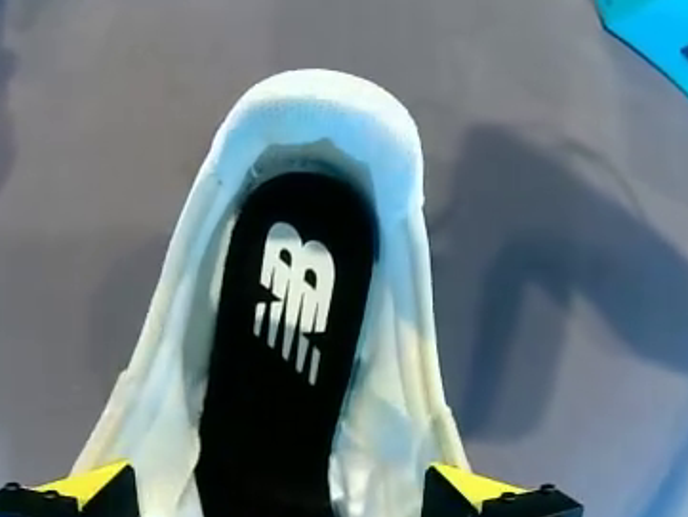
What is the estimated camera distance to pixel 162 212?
17.9 centimetres

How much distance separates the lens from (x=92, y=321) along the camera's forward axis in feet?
0.547

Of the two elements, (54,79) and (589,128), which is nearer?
(54,79)

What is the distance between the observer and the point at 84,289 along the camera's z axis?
167 millimetres

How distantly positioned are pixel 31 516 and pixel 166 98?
0.192m

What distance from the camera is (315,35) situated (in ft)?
0.664

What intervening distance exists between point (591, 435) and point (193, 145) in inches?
12.72

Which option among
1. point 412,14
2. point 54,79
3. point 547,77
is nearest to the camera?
point 54,79

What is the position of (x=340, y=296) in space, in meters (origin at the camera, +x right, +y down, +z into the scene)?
(-0.001, 0.014, 0.150)

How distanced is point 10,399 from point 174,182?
0.150 m

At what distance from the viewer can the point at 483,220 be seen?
0.718 feet

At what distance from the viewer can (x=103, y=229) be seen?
0.561 feet

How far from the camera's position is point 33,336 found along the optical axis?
6.21 inches

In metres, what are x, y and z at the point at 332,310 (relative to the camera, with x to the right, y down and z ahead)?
(-0.004, 0.019, 0.150)

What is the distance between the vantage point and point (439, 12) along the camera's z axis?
0.223 m

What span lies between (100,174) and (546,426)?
0.303 m

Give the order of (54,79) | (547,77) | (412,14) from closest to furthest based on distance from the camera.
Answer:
(54,79)
(412,14)
(547,77)

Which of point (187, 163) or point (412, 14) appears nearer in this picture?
point (187, 163)

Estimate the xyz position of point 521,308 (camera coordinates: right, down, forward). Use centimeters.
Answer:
(10.7, 2.6, 22.3)

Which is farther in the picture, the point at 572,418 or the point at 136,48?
the point at 572,418

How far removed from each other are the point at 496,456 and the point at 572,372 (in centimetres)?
7.8

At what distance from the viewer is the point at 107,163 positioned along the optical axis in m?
0.173

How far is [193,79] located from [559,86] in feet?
0.794
